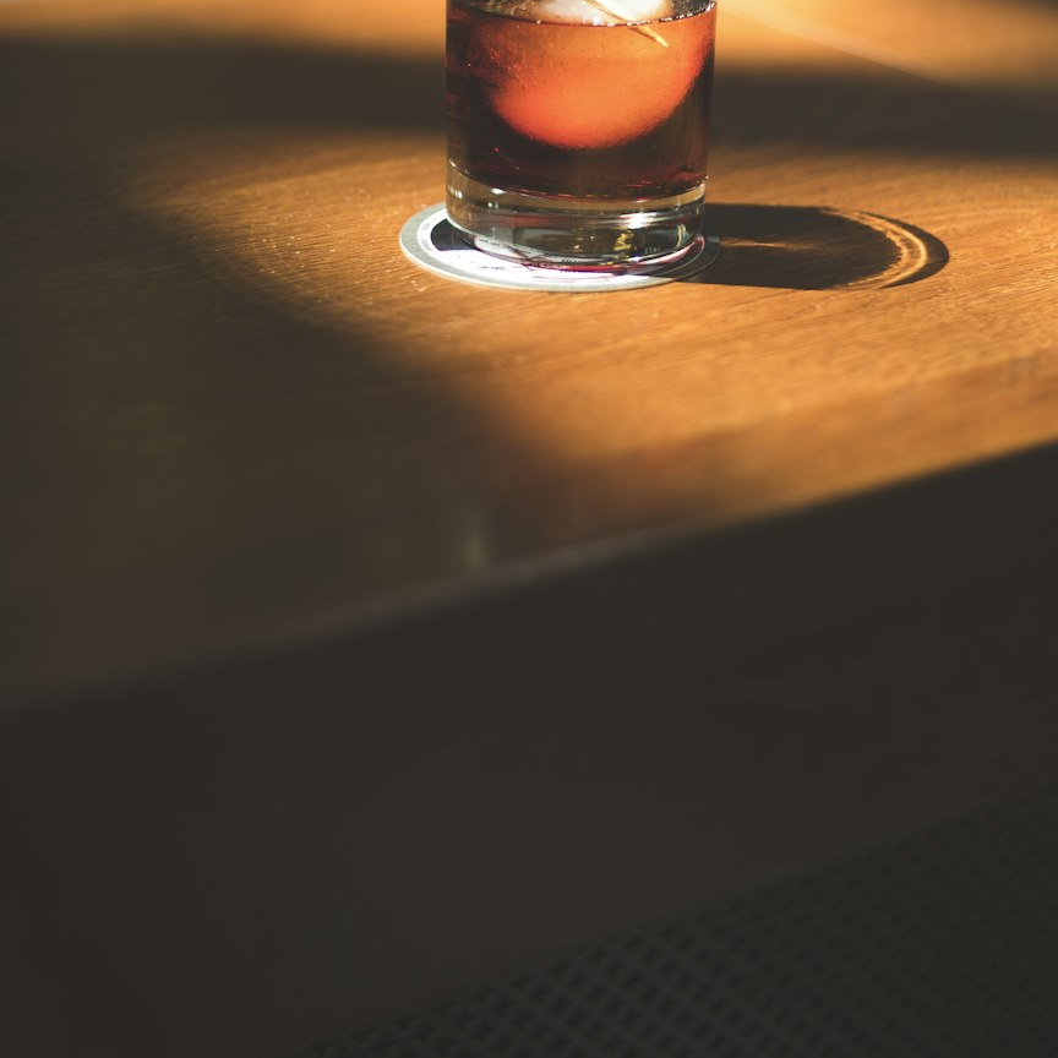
The white coaster at (524, 276) from the cocktail at (572, 65), distance?
A: 0.07 meters B: 0.12 meters C: 0.40 meters D: 0.22 meters
A
What's the length of the vector from point (494, 152) to point (1034, 235)?
A: 0.08 meters B: 0.18 meters C: 0.12 meters D: 0.05 meters
B
Checking: how far is point (137, 358) from point (467, 540)?
A: 0.14 meters B: 0.28 meters
A
